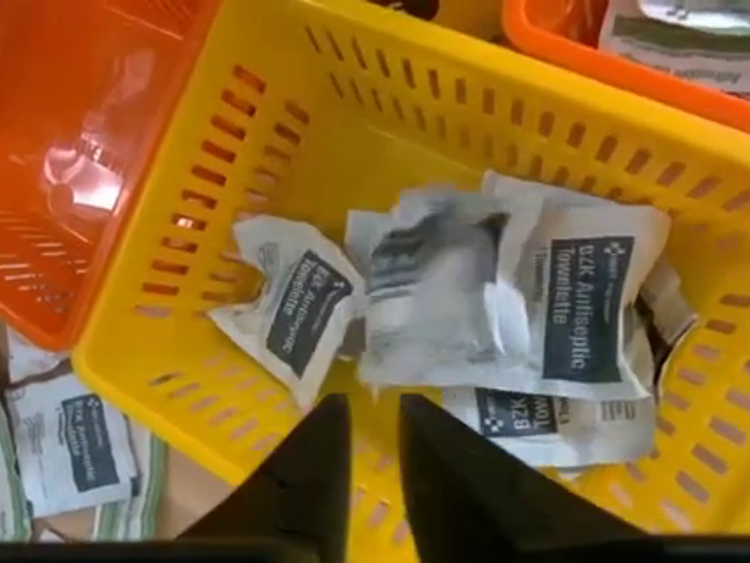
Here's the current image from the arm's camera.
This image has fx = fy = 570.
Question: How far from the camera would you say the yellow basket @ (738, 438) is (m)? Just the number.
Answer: 0.113

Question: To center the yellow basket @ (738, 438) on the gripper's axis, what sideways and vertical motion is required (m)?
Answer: 0.072 to the right / 0.007 down

